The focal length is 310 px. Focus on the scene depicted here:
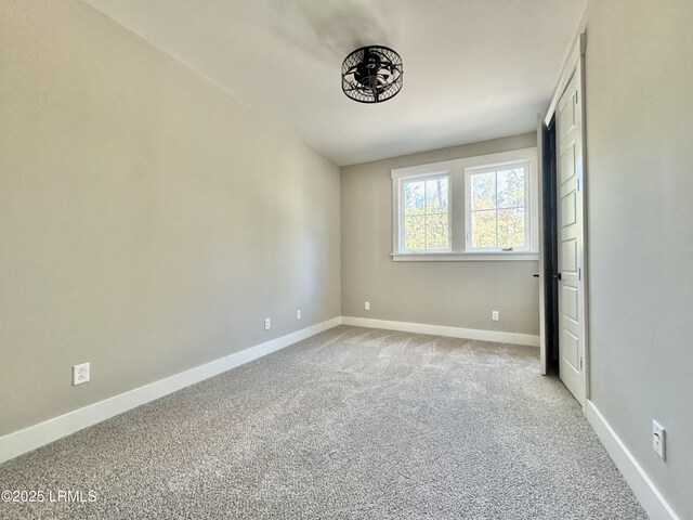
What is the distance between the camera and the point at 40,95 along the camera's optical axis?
1638 millimetres

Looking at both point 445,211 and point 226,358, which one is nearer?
point 226,358

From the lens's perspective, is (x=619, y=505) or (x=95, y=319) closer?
(x=619, y=505)

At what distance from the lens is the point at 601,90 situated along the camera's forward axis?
5.34ft

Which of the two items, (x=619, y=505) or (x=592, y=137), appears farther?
(x=592, y=137)

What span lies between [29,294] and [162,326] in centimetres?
79

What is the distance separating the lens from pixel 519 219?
12.1 ft

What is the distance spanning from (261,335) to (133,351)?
1266 mm

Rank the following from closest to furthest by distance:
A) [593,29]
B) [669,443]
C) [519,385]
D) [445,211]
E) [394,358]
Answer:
[669,443]
[593,29]
[519,385]
[394,358]
[445,211]

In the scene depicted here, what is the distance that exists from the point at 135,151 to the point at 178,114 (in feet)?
1.64

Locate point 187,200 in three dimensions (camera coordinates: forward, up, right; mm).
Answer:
(2449, 472, -1269)

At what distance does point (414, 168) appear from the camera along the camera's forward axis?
13.9 feet

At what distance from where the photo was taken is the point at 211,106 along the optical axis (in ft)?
8.66

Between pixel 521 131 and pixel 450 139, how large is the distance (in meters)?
0.78

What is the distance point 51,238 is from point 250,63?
178 cm

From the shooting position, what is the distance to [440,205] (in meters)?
4.13

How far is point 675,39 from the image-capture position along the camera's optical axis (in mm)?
1016

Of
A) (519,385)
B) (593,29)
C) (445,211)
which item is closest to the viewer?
(593,29)

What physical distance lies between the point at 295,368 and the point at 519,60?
10.2ft

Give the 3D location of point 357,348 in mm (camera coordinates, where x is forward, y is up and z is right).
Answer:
(3457, -997, 128)

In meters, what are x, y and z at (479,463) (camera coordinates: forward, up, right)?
(1.46, -0.97, 0.63)

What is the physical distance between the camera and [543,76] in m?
2.53

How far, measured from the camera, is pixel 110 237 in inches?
76.6
